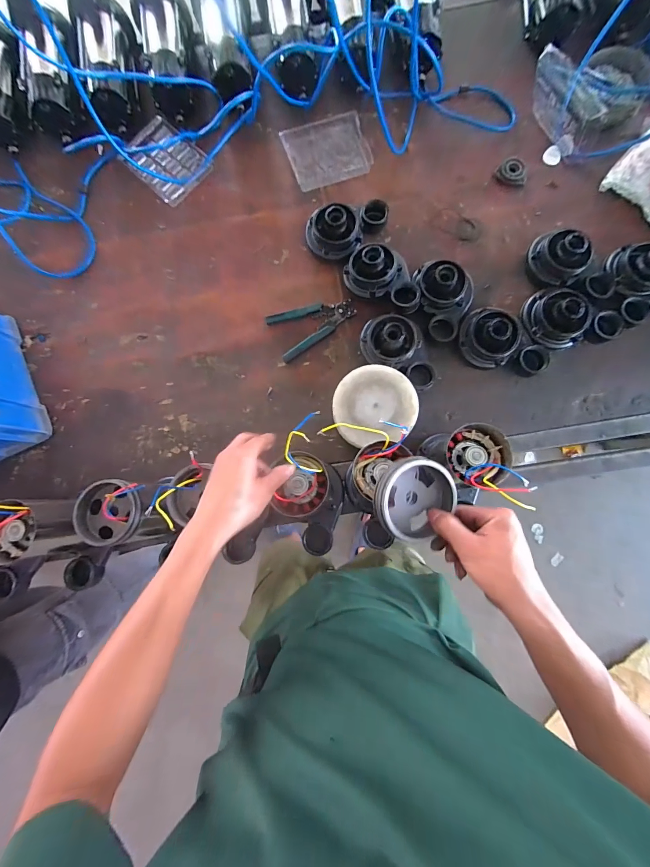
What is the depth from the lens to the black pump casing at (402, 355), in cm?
63.3
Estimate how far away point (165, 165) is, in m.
0.72
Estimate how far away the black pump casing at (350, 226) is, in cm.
66.8
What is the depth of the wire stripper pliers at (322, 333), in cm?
67.3
